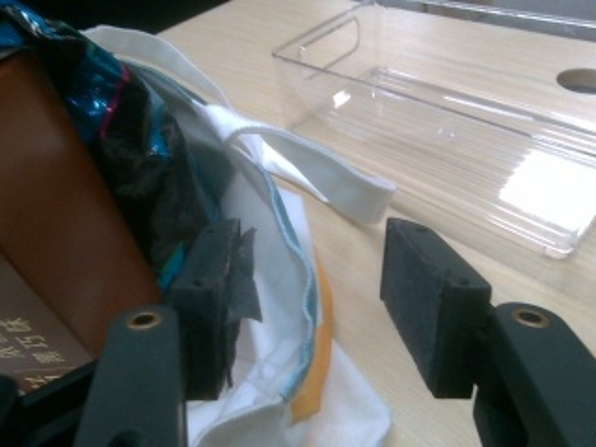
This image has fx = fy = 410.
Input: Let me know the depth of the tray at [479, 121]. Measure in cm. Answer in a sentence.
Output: The estimated depth of the tray at [479, 121] from the camera is 24.0 centimetres.
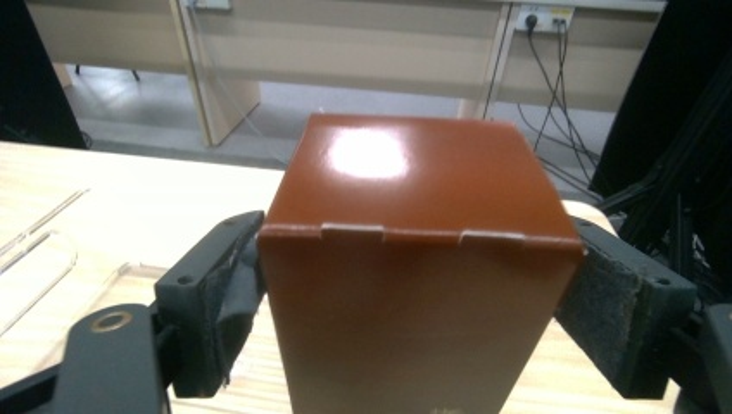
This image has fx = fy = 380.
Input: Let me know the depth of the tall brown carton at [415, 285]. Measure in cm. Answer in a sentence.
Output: The estimated depth of the tall brown carton at [415, 285] from the camera is 5.5 centimetres.
